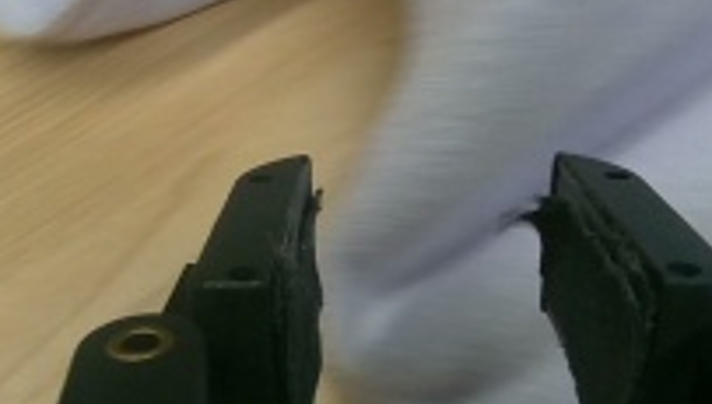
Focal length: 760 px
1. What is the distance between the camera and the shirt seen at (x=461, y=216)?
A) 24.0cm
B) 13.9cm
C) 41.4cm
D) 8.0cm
B
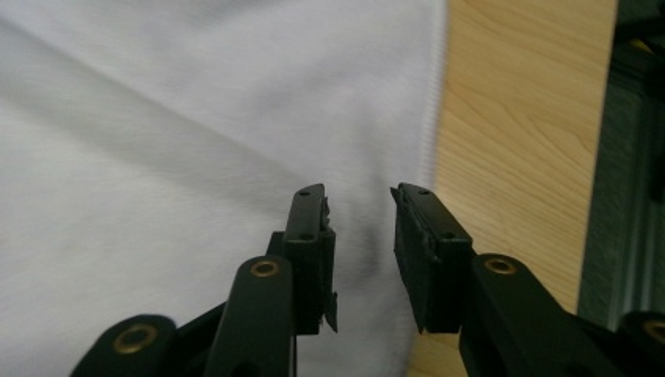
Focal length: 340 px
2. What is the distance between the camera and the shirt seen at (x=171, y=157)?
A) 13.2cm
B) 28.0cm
A
